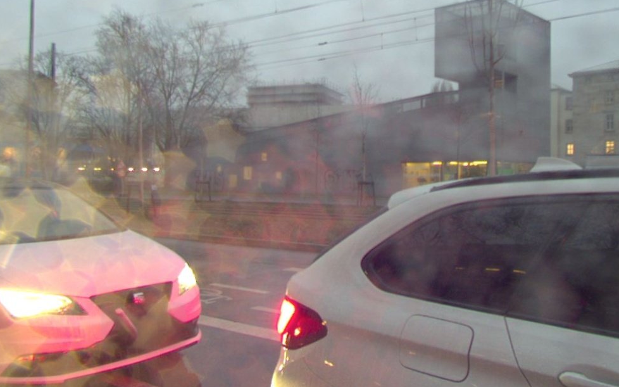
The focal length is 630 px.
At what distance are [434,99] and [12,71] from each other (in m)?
51.8

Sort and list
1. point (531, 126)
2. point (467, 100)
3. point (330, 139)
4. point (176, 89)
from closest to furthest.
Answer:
point (467, 100), point (531, 126), point (330, 139), point (176, 89)

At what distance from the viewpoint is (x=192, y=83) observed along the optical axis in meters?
72.6

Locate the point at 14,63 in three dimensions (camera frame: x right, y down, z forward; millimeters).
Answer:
(-33875, -14520, 72229)

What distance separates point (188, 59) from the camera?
237ft

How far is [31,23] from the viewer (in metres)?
19.4

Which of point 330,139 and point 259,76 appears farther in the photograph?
point 259,76

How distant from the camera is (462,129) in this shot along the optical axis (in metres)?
43.6

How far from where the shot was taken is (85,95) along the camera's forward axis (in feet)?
218

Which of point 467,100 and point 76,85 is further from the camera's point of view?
point 76,85

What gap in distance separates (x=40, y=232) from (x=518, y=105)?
42.6 metres

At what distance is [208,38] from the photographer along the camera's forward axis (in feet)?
260

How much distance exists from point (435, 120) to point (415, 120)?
5.50 feet

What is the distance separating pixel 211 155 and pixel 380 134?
20664mm

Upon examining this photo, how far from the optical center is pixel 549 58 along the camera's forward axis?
48.6 m

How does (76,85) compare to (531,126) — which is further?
(76,85)

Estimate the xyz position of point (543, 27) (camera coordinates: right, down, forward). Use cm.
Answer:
(1801, -1238, 4789)

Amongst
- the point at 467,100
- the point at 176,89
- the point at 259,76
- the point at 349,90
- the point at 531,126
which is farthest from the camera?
the point at 259,76

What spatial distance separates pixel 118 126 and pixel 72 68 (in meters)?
18.0

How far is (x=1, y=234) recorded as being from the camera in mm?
5916

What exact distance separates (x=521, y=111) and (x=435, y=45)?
7.78 m

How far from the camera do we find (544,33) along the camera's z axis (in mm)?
47857

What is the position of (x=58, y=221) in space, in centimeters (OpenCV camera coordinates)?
(-246, 27, 623)
